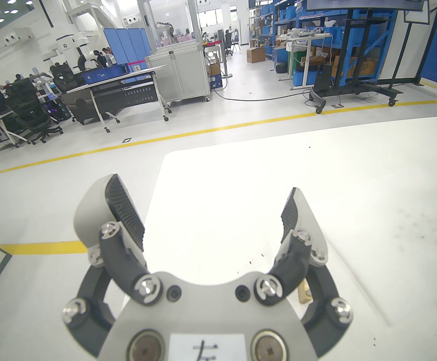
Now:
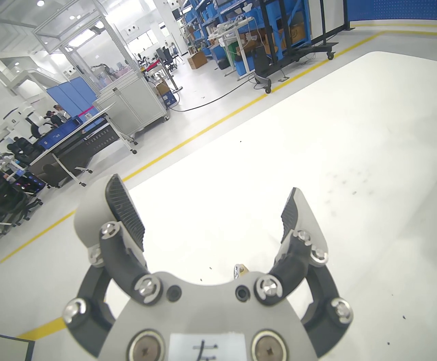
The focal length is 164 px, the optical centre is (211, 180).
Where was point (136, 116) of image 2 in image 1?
[179, 86]
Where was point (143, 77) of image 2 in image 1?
[201, 51]
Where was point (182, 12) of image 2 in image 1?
[259, 3]
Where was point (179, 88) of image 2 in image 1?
[228, 75]
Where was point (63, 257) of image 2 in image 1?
[66, 190]
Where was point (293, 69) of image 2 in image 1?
[350, 100]
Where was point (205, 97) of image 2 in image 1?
[252, 93]
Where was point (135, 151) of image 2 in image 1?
[167, 119]
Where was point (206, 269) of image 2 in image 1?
[254, 257]
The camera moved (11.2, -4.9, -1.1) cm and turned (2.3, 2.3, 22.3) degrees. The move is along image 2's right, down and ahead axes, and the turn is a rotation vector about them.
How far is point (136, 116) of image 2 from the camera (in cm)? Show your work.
Match in image 1: (179, 86)
Lens distortion: small
Corrected for the turn = (179, 86) rotated by (-2.3, -2.3, -22.3) degrees = (141, 113)
Disparity in x = 141 - 136 = 5 px, too small to triangulate
Estimated depth ≈ 286.2 cm
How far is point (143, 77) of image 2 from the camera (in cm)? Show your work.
Match in image 1: (201, 51)
Lens distortion: too large to triangulate
Estimated depth ≈ 258.3 cm
